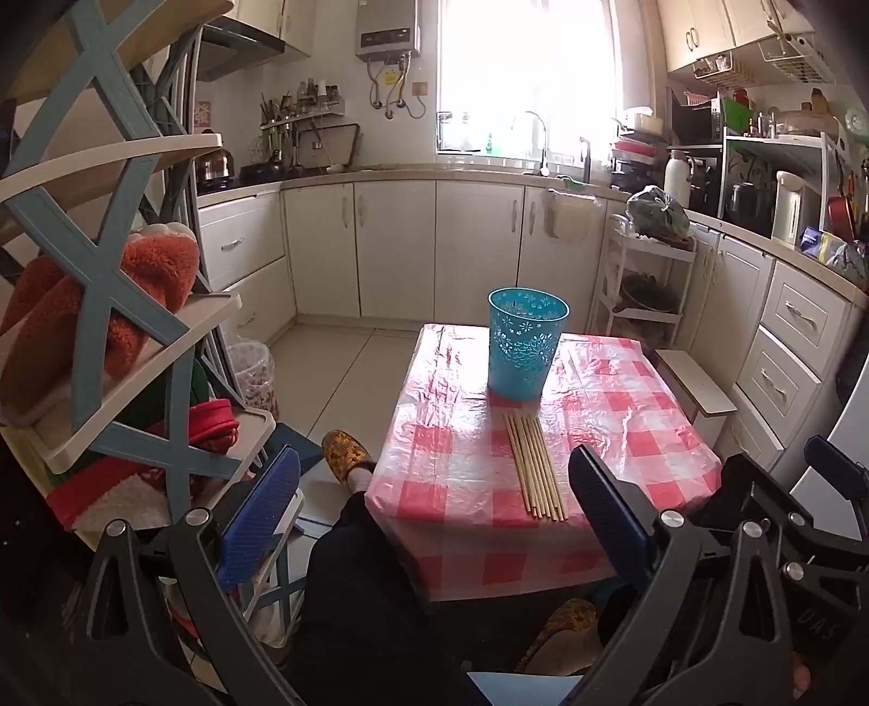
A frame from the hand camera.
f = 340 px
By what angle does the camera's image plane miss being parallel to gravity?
About 31 degrees

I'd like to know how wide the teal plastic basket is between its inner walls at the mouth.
About 125 mm

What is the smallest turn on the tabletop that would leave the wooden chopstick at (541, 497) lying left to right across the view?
About 90 degrees

